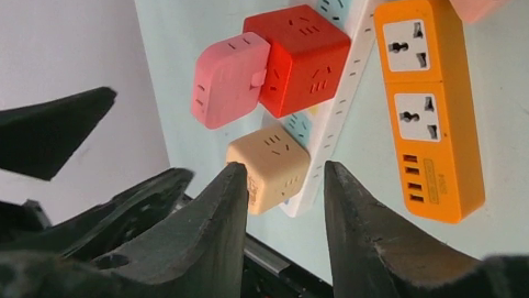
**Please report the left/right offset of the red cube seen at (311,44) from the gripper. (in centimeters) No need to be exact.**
It's 2 cm to the right.

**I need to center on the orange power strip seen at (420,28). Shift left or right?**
Confirmed: right.

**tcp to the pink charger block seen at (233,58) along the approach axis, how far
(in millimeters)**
Looks like 144 mm.

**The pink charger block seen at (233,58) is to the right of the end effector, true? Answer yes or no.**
No.

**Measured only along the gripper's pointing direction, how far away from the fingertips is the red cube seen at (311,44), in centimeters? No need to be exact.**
17 cm along the approach axis.

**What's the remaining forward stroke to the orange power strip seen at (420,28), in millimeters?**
Approx. 155 mm.

